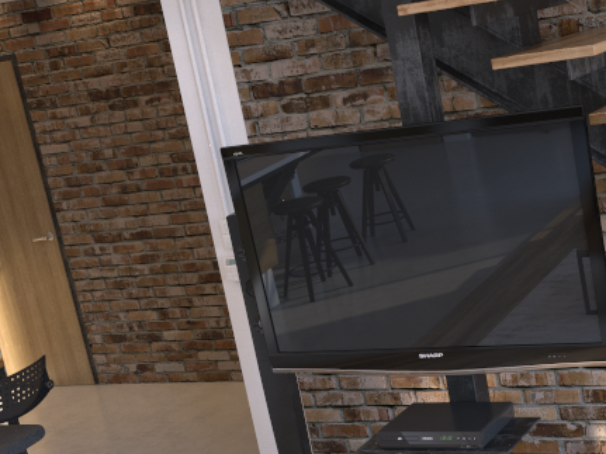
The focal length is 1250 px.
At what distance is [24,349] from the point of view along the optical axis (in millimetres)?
8523

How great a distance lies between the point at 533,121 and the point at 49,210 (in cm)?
517

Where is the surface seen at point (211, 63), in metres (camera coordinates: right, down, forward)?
(-0.35, -0.64, 5.12)

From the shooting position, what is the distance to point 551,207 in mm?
3496

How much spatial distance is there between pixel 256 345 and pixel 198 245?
2.83 metres

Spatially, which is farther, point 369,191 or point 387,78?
point 387,78

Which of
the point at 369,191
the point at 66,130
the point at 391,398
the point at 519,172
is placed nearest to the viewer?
the point at 519,172

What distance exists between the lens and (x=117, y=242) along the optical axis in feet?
26.0

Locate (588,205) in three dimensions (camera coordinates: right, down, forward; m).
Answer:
(0.79, -0.06, 3.43)

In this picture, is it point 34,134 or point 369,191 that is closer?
point 369,191

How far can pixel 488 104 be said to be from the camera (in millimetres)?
4550

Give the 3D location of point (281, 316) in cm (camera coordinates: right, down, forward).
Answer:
(-7, 29, 407)

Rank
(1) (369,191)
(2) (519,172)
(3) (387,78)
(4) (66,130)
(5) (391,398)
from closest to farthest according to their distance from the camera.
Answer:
(2) (519,172) < (1) (369,191) < (3) (387,78) < (5) (391,398) < (4) (66,130)

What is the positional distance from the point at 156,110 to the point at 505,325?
4215 mm

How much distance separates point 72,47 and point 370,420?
355 centimetres

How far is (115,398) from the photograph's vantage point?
25.8ft

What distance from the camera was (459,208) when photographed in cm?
365

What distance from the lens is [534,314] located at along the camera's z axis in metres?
3.61

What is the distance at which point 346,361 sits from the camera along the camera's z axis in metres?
3.99

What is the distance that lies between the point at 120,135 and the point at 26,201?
2.98 ft

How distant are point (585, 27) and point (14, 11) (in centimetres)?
449

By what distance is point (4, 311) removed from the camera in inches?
336

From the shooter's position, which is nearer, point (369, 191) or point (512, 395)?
point (369, 191)
